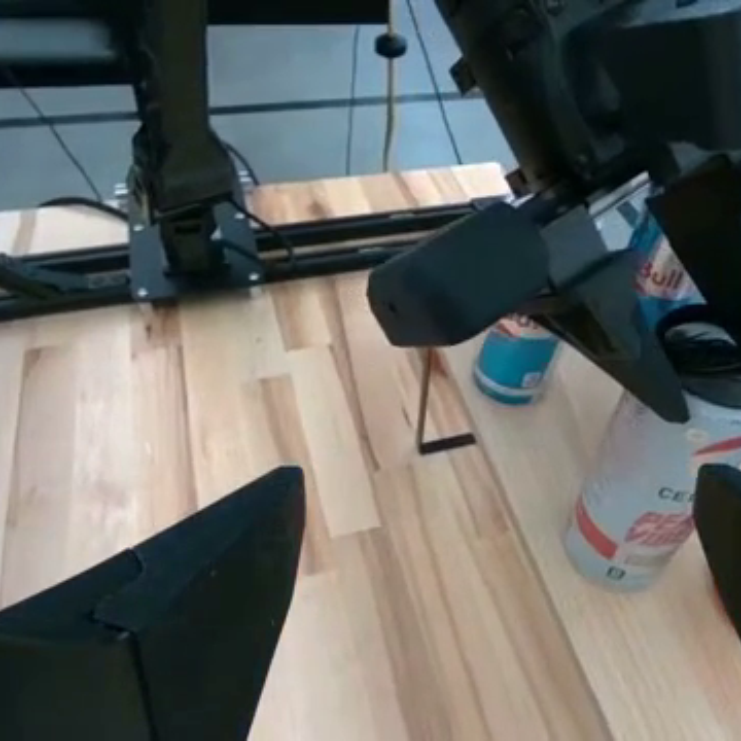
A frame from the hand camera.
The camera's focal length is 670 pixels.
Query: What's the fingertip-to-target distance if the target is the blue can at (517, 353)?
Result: 0.285 m
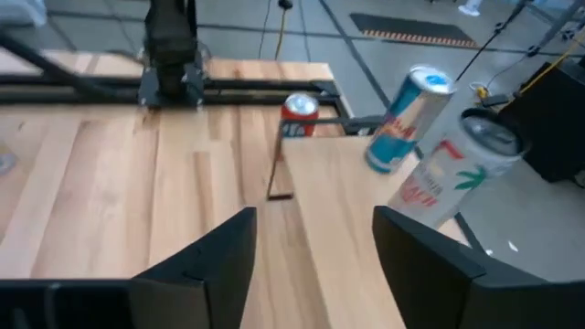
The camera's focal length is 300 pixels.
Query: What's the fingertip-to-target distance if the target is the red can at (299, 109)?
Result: 0.403 m
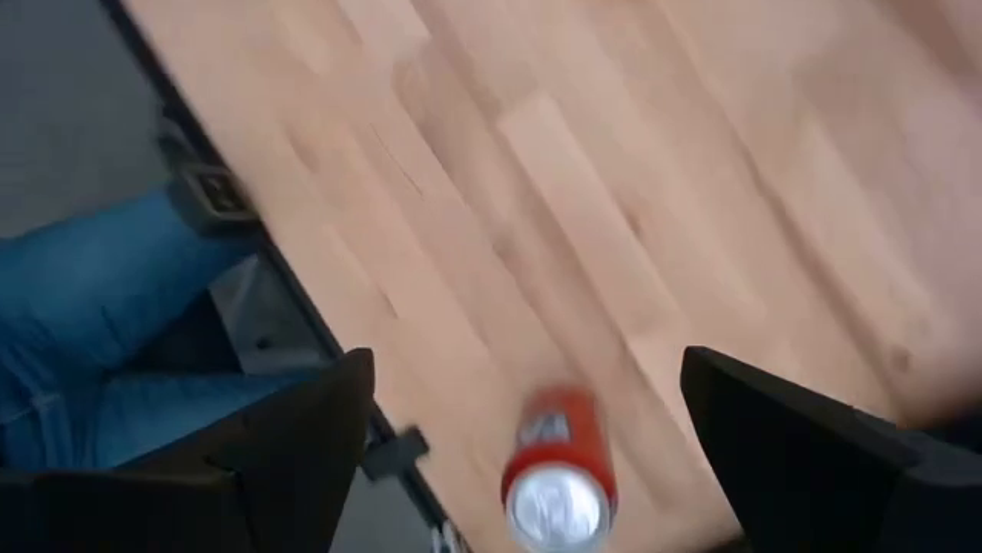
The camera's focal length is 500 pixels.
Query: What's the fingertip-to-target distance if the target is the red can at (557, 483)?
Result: 0.180 m
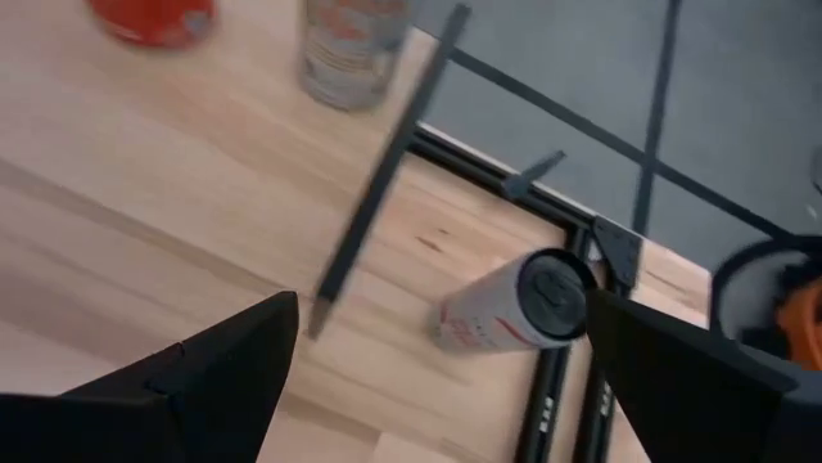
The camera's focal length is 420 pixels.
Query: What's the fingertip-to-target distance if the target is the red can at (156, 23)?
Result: 0.211 m
